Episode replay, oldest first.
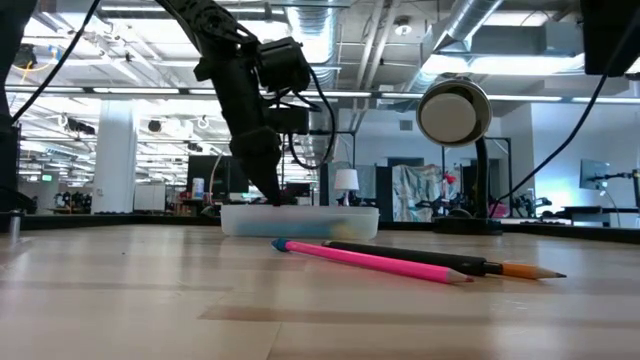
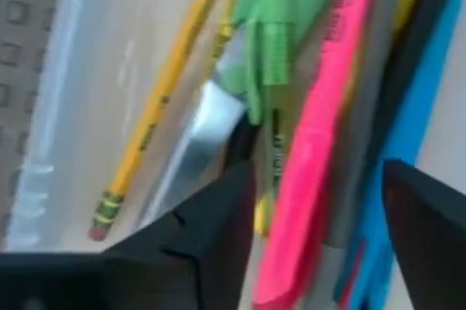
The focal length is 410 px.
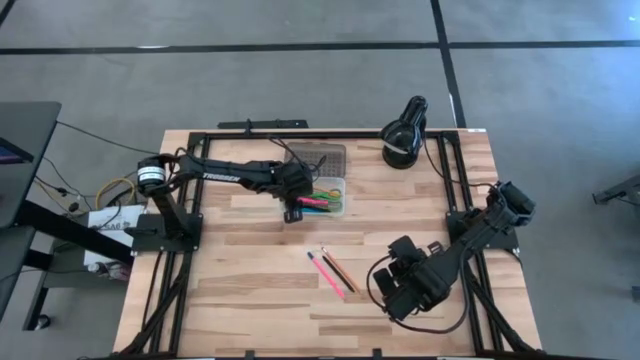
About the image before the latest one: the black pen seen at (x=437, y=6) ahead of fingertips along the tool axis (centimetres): 4
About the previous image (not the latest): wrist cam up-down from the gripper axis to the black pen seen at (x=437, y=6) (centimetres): up by 4
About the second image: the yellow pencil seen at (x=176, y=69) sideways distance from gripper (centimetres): left by 5
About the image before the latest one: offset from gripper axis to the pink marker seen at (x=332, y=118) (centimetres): right by 0 and up by 1
